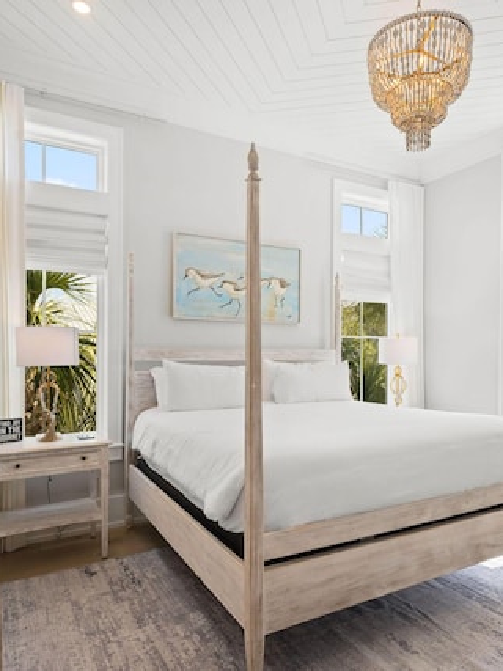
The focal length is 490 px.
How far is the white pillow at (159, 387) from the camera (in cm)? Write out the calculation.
Endpoints: (156, 366), (165, 410)
Physical size ≈ 31.8 cm
Size in pixels = sqrt((165 - 156)^2 + (410 - 366)^2) = 45 px
Depth = focal length * physical size / size in pixels = 490 * 31.8 / 45 = 346.3 cm
